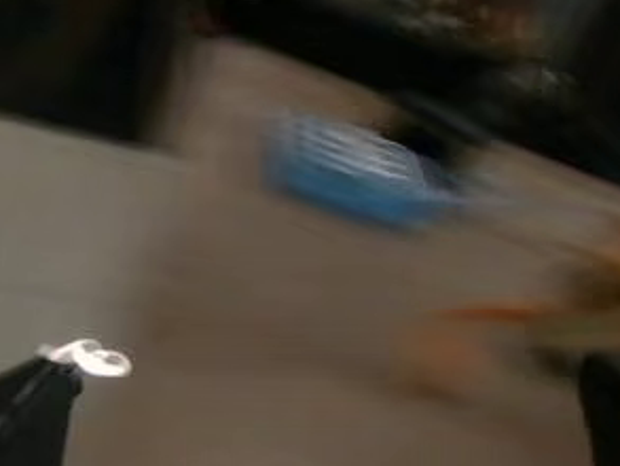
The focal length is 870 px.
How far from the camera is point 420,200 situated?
1.595 feet

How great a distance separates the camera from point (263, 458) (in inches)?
11.13

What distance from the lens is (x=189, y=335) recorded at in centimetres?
32.9

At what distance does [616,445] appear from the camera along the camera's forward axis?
0.10m

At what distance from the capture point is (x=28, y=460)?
0.09 m

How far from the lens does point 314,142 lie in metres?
0.54

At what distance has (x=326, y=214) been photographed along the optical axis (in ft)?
1.55
